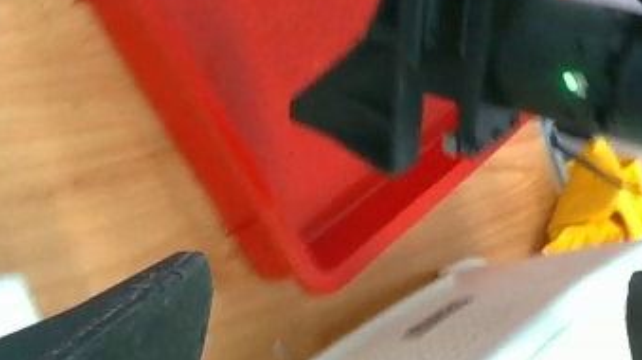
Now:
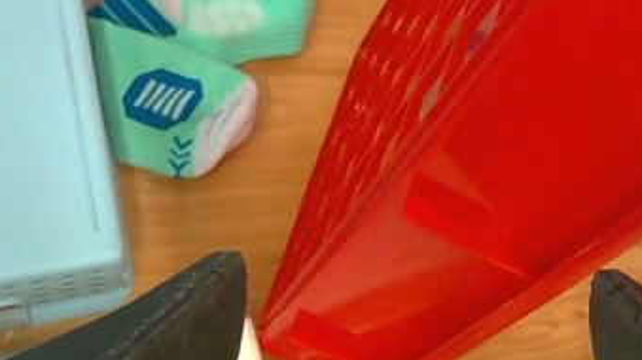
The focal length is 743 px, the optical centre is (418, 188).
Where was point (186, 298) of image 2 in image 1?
on the gripper
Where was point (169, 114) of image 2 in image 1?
out of view
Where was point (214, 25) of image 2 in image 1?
out of view
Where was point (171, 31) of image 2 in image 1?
out of view
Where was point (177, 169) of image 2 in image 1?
out of view
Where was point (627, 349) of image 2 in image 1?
on the gripper
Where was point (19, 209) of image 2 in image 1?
out of view
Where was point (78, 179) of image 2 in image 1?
out of view
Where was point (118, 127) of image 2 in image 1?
out of view
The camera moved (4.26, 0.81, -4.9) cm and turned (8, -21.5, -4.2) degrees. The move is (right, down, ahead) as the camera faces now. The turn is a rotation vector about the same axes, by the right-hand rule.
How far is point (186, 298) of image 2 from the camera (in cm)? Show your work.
In image 1: it moves with the camera, so can't triangulate
Estimated depth: about 11.6 cm
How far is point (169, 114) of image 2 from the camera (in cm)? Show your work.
In image 1: out of view, so can't triangulate
Estimated depth: about 49.9 cm
